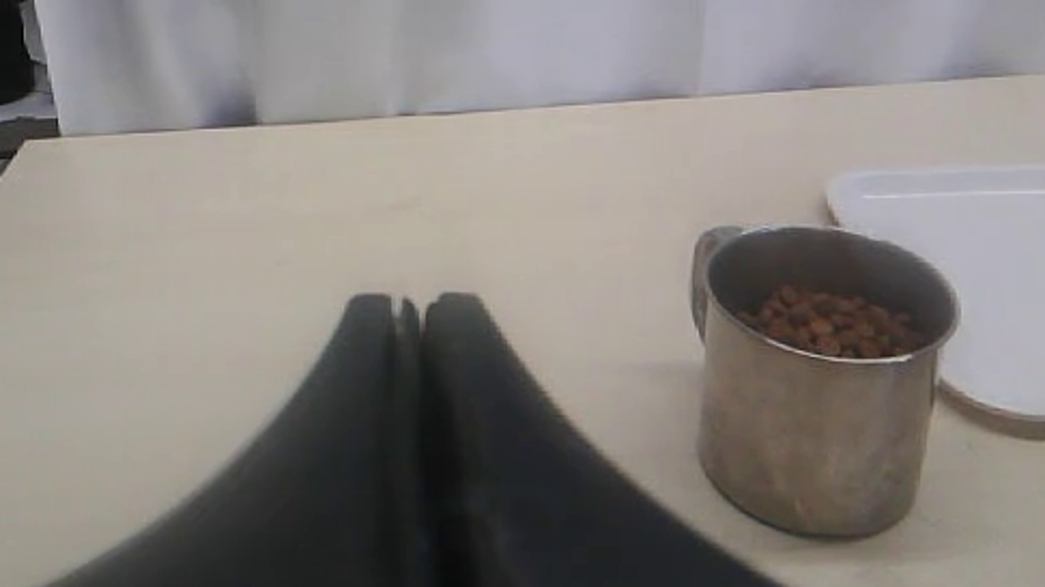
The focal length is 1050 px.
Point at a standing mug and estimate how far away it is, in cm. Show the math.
Position in the image: (820, 390)
Edge pixels: (825, 228), (825, 536)
Size in the image = 536 − 228 = 308 px
Actual size ≈ 10.7 cm
Distance = focal length × actual size ÷ size in the image = 1050 × 10.7 ÷ 308 = 36.5 cm
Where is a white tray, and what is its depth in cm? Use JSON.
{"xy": [1035, 293], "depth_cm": 48.6}
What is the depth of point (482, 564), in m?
0.065
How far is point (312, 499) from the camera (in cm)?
7.3
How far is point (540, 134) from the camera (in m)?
0.669
